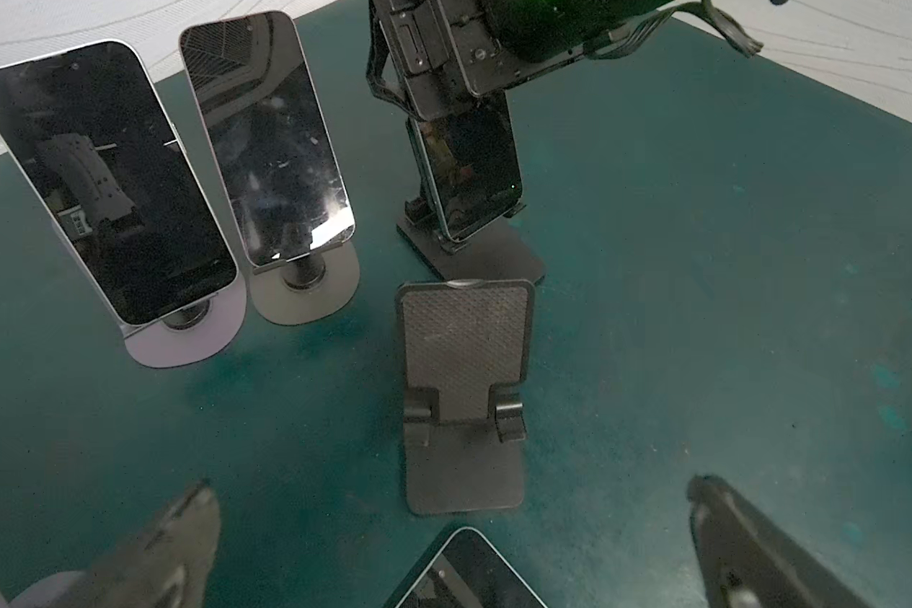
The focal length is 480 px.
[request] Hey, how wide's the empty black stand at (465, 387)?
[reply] 67 mm.
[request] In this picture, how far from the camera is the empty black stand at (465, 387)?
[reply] 263 mm.
